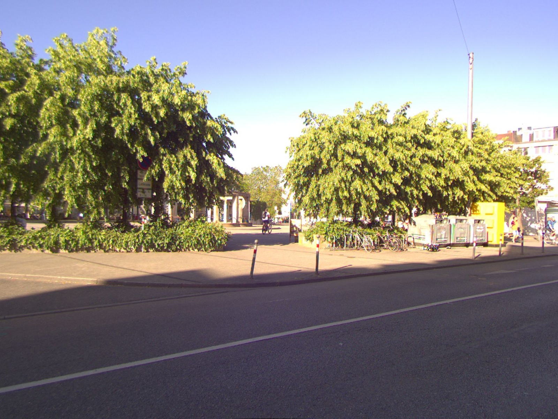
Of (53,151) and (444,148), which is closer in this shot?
(53,151)

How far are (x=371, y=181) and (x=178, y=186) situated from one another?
355 inches

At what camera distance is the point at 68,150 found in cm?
1199

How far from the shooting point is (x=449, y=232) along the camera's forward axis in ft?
58.5

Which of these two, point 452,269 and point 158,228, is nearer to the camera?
point 452,269

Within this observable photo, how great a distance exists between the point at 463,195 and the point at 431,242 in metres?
4.03

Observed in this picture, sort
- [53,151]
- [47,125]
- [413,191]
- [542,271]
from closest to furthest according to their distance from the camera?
[542,271]
[53,151]
[47,125]
[413,191]

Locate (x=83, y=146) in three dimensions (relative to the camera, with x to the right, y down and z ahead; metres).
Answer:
(-6.56, -2.03, 11.38)

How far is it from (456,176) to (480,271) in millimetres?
9417

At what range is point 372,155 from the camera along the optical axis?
1621 cm

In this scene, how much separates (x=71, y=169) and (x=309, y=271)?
8678 mm

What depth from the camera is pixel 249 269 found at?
855cm

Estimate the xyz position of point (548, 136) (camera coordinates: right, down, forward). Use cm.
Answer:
(5237, -1354, 6822)

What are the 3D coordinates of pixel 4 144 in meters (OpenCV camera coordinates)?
(-9.21, -2.08, 11.32)

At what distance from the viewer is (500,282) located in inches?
323

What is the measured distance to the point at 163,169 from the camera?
12246mm

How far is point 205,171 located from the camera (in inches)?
561

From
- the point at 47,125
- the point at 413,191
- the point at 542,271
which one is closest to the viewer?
the point at 542,271

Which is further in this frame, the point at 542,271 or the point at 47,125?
the point at 47,125

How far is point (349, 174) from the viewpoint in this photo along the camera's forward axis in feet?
53.6

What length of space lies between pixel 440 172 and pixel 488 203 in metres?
4.32

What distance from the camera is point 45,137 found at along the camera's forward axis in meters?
11.2

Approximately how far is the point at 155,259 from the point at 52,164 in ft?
17.7
